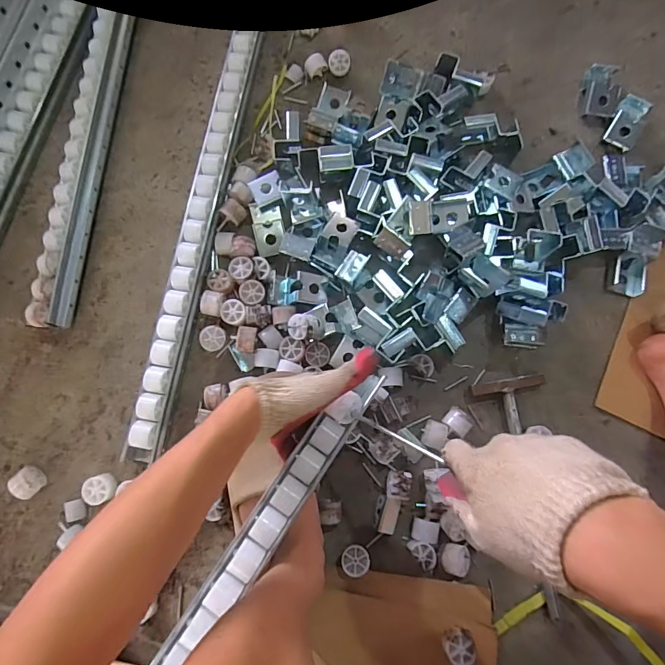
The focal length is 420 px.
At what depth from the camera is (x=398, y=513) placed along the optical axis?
1.788 feet

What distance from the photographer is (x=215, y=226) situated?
0.616m

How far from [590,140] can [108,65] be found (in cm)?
76.9

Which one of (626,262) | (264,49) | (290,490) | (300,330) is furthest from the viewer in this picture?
(264,49)

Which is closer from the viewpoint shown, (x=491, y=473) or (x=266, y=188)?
(x=491, y=473)

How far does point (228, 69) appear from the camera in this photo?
2.117 feet

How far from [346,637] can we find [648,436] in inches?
18.76

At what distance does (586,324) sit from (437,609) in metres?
0.436

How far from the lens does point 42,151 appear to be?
653mm

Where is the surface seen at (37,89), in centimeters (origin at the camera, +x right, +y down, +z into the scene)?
(-45.7, -37.6, 64.6)

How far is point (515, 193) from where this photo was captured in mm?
625

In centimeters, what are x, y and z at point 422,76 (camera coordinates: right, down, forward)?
(13.9, -39.4, 64.4)

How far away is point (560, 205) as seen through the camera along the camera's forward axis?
0.583 m

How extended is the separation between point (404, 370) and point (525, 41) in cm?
61.2

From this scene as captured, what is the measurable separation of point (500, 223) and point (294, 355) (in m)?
0.344

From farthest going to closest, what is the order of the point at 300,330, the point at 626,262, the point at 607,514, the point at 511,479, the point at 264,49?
the point at 264,49, the point at 626,262, the point at 300,330, the point at 511,479, the point at 607,514

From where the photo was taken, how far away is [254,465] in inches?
18.38

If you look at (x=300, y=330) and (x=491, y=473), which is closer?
(x=491, y=473)

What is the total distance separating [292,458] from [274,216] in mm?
370

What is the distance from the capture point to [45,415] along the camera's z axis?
0.579 m

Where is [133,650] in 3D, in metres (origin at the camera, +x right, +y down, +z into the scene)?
(-0.241, 0.384, 0.505)

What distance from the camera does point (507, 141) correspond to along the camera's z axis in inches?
25.23

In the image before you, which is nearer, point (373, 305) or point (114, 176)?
point (373, 305)
